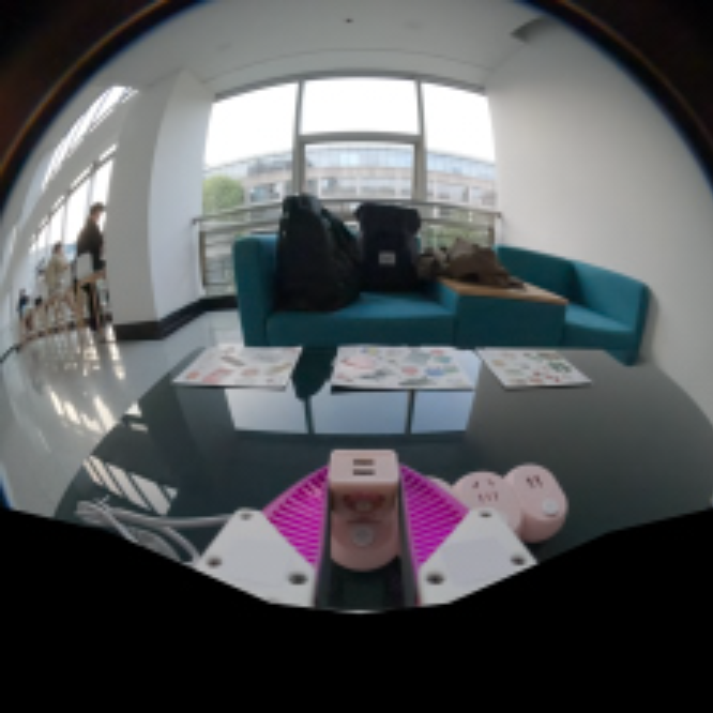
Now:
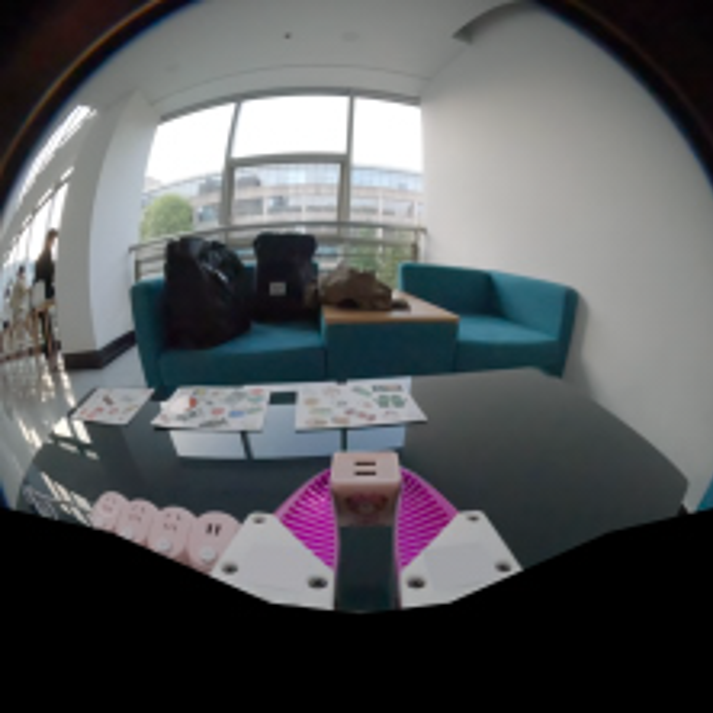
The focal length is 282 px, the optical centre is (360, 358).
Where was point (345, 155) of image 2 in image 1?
[419, 137]
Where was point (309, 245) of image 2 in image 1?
[414, 219]
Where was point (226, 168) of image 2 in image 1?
[296, 145]
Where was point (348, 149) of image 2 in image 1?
[421, 131]
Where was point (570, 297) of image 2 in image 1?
[645, 292]
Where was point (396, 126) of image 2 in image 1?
[465, 112]
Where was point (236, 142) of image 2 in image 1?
[303, 120]
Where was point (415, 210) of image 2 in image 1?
[489, 195]
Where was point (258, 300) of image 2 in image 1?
[367, 268]
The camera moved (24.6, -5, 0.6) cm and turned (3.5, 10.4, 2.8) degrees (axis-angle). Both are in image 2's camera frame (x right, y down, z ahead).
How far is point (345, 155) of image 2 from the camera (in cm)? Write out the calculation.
Match in image 1: (419, 137)
Lens distortion: too large to triangulate
Estimated depth ~ 247.8 cm
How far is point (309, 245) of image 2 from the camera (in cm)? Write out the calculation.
Match in image 1: (414, 219)
Lens distortion: too large to triangulate
Estimated depth ~ 126.7 cm
